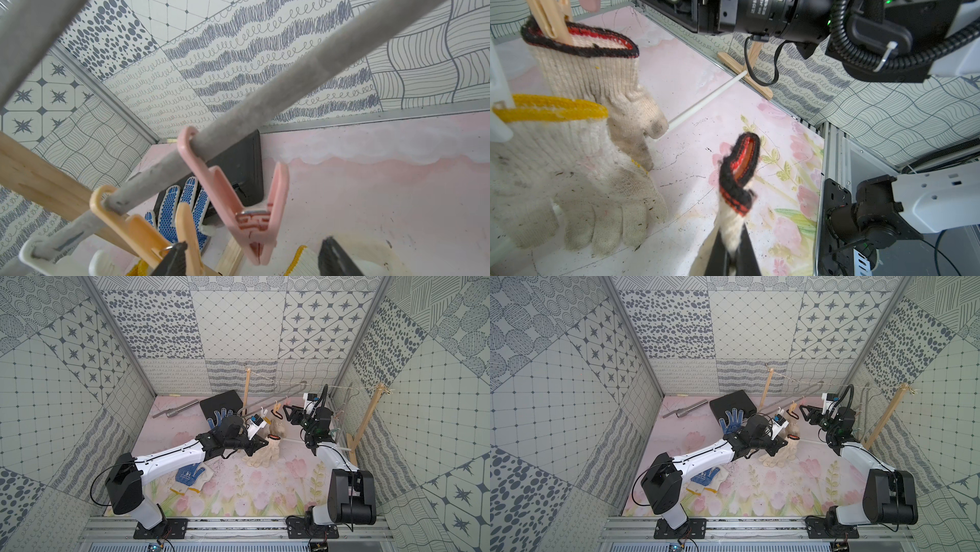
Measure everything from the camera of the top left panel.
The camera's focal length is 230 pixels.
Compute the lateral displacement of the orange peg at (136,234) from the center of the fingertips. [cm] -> left: 6.1 centimetres
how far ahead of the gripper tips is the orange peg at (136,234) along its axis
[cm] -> about 2.2 centimetres
